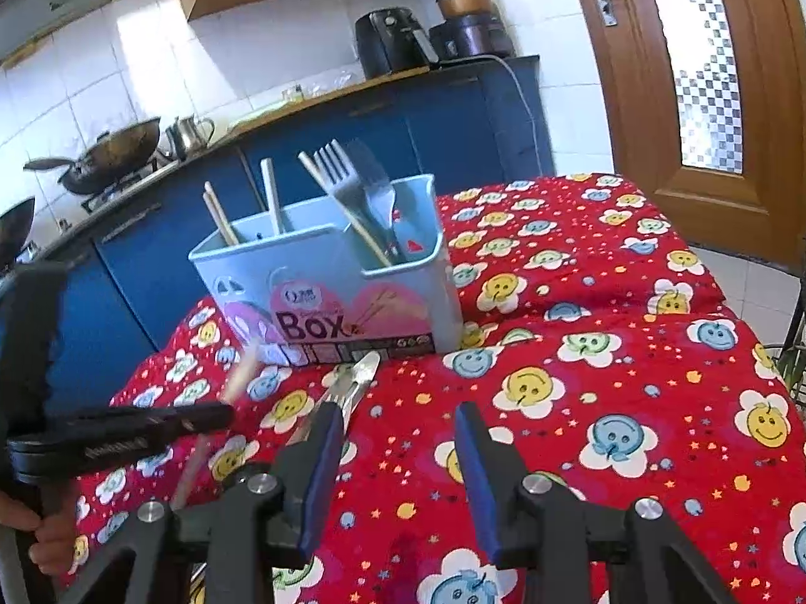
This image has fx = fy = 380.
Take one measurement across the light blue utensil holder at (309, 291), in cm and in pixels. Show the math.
True span ≈ 12.6 cm
Opposite edges: (307, 200), (341, 362)
Span in pixels = √((341 − 307)² + (362 − 200)²) = 166 px
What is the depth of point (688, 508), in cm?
11.1
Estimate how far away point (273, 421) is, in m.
0.249
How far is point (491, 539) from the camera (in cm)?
6.9
